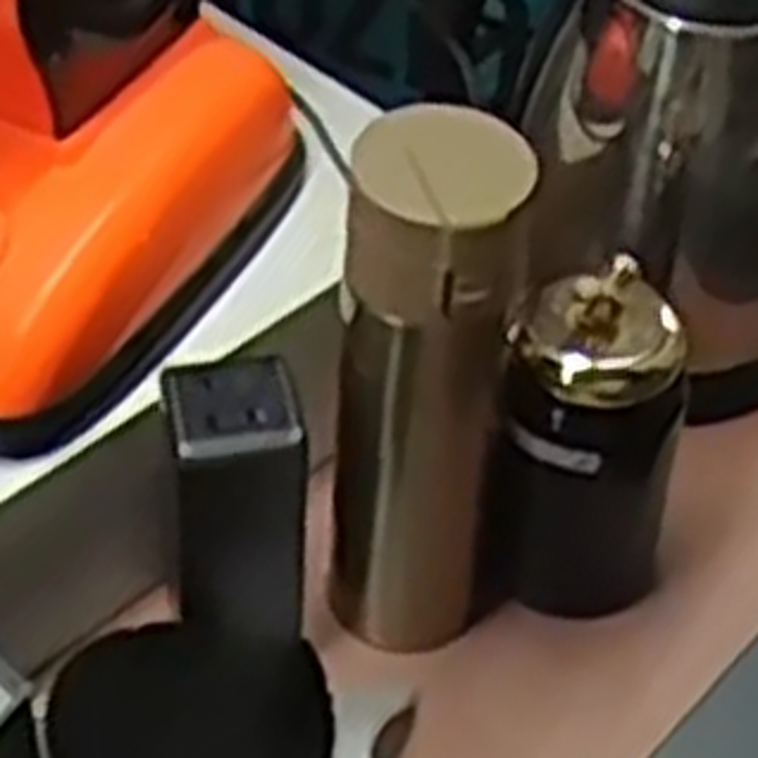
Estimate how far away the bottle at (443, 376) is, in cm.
70.6
